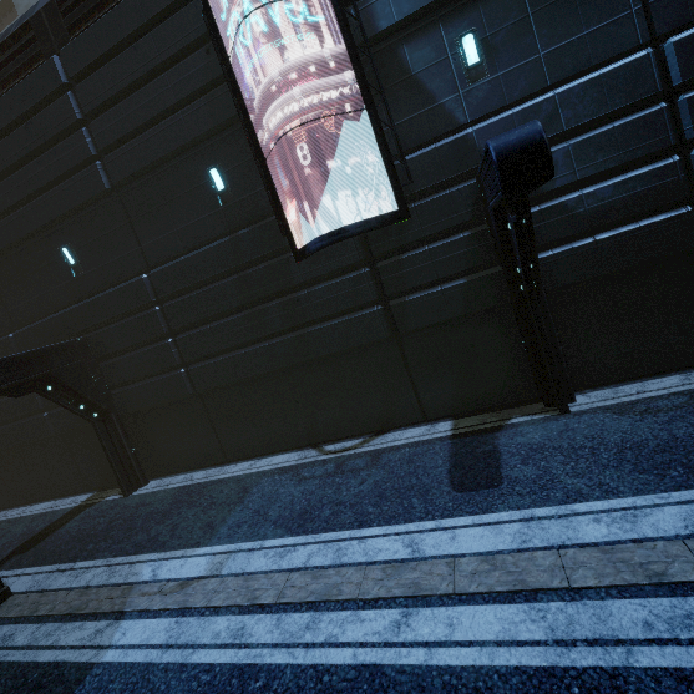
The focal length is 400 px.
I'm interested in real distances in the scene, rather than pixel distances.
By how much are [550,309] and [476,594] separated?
5.53m

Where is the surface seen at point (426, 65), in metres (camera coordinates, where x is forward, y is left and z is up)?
(7.89, -1.61, 5.72)

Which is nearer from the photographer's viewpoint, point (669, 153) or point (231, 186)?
point (669, 153)

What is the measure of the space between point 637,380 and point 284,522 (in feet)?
25.0

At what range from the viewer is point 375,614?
16.5ft

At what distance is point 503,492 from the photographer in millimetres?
6386

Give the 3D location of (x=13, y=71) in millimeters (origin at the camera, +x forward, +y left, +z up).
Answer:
(10590, 9385, 7743)

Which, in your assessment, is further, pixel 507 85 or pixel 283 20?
pixel 283 20

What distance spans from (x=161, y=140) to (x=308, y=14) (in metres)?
4.50

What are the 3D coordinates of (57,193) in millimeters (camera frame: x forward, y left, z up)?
(10780, 8127, 4317)

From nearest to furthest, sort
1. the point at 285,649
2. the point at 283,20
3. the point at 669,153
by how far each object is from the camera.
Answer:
the point at 285,649 → the point at 669,153 → the point at 283,20

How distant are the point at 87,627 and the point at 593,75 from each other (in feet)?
42.3

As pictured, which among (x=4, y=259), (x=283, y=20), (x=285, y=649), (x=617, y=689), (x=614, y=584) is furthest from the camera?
(x=4, y=259)

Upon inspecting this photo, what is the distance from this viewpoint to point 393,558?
19.2 ft

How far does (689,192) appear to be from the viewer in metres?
7.23

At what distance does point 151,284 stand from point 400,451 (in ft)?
26.2

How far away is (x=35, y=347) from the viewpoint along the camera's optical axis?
12477 millimetres

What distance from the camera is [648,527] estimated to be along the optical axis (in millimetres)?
4924

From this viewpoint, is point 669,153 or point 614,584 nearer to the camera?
point 614,584

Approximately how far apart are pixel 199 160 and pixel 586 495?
10.5 meters

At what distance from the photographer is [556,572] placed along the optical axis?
4711mm

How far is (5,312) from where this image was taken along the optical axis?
1275 centimetres

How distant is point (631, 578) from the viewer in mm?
4350
